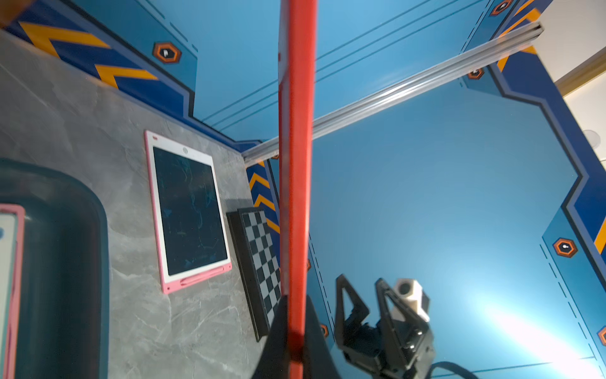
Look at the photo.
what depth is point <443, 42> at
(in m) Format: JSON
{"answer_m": 0.557}
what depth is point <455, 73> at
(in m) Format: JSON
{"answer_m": 0.649}
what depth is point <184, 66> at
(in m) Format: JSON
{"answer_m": 0.407}
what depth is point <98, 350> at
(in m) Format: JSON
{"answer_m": 0.212}
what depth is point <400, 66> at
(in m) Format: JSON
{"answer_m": 0.599}
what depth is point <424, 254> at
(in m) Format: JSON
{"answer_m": 0.624}
